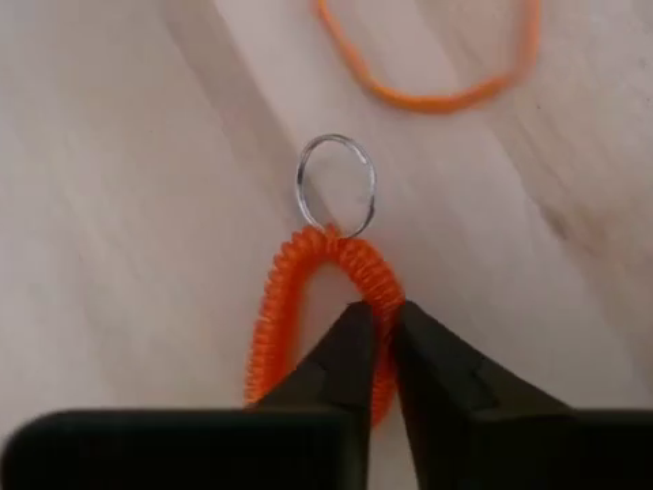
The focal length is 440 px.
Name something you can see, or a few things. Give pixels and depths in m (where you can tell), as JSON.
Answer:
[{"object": "plain orange band", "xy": [429, 83]}, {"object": "orange coil", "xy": [380, 302], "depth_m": 0.097}, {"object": "metal ring", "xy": [336, 184]}]

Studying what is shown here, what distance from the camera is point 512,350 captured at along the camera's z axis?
0.095m

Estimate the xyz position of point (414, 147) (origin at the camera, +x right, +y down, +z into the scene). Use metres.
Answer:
(0.020, -0.022, 0.099)

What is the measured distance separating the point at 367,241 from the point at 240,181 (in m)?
0.033

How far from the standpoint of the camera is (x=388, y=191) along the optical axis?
100 millimetres

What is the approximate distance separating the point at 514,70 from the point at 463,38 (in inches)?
0.53

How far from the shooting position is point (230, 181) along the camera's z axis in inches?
4.15

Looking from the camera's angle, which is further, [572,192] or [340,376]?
[572,192]

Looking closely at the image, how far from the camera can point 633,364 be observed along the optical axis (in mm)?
91

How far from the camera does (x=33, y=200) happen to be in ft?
0.372

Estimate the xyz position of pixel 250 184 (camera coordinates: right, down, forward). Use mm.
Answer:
(-18, -14, 105)

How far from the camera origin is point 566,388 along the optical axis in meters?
0.093

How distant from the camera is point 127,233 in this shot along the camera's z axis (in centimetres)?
10.9

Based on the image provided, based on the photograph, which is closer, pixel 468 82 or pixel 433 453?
pixel 433 453

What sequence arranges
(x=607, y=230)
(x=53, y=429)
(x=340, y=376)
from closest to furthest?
(x=53, y=429)
(x=340, y=376)
(x=607, y=230)

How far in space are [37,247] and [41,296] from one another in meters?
0.012

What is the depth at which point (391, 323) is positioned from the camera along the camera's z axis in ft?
0.321

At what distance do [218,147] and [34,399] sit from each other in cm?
7.8
